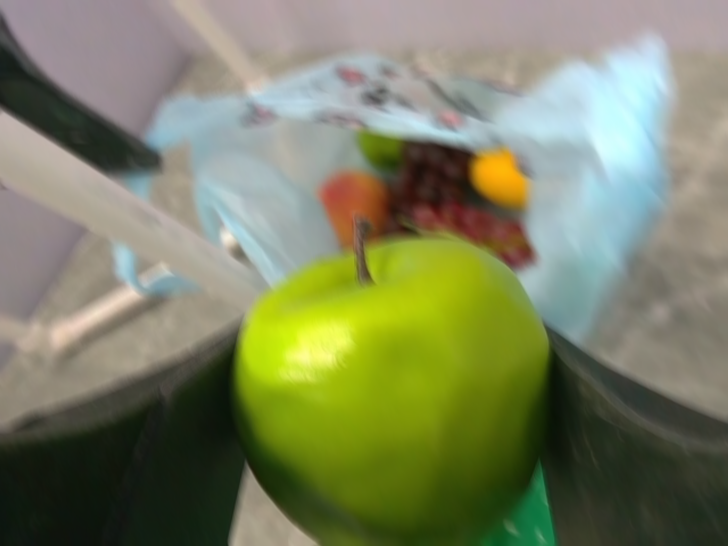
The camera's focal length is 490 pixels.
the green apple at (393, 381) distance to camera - 9 cm
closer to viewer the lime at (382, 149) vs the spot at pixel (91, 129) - the spot at pixel (91, 129)
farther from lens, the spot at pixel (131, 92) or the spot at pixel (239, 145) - the spot at pixel (131, 92)
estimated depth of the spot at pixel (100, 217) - 24 cm
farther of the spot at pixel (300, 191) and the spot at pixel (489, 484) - the spot at pixel (300, 191)
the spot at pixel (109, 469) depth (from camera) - 7 cm
